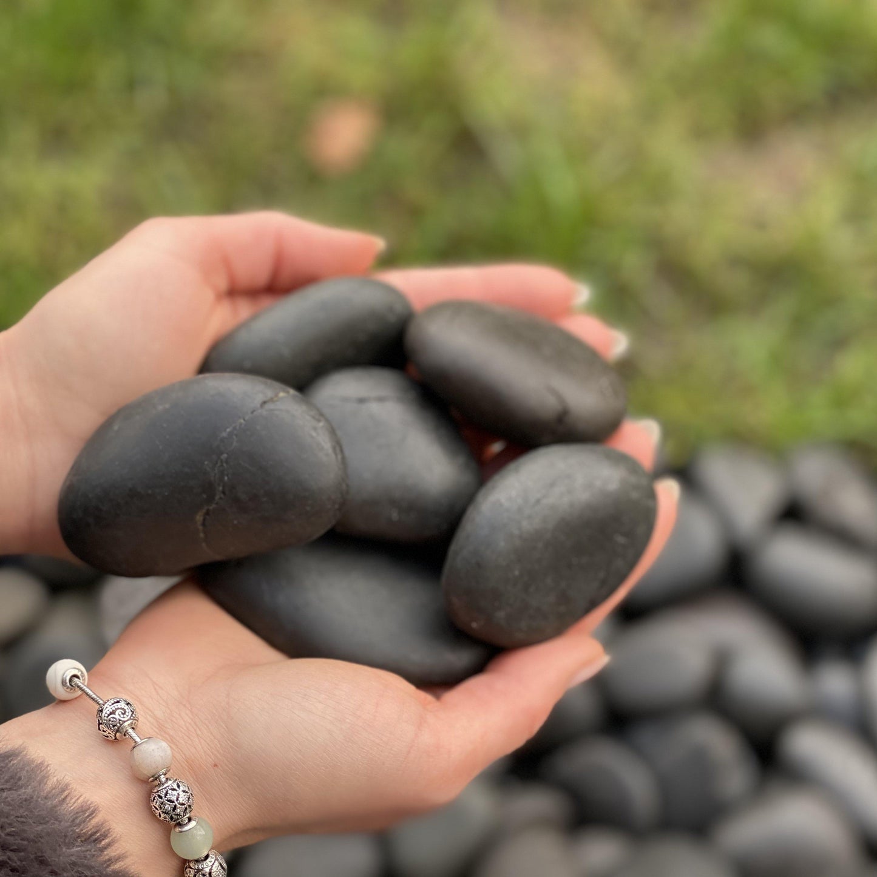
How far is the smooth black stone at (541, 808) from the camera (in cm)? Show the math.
Opposite edges: (500, 809), (572, 809)
Real size ≈ 2.2 cm
Size in the image = 572 - 500 = 72 px
Focal length ≈ 2940 px
Distance = focal length × real size / size in the image = 2940 × 2.2 / 72 = 89.8 cm
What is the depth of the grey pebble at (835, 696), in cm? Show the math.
Opposite edges: (831, 649), (843, 725)
Real size ≈ 2.4 cm
Size in the image = √((843 - 831)² + (725 - 649)²) = 77 px
Distance = focal length × real size / size in the image = 2940 × 2.4 / 77 = 91.6 cm
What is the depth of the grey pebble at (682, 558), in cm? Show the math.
Opposite edges: (697, 495), (634, 613)
Real size ≈ 4.4 cm
Size in the image = √((697 - 634)² + (613 - 495)²) = 134 px
Distance = focal length × real size / size in the image = 2940 × 4.4 / 134 = 96.5 cm
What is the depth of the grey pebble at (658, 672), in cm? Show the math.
Opposite edges: (600, 675), (715, 675)
Real size ≈ 3.6 cm
Size in the image = 715 - 600 = 115 px
Distance = focal length × real size / size in the image = 2940 × 3.6 / 115 = 92.0 cm
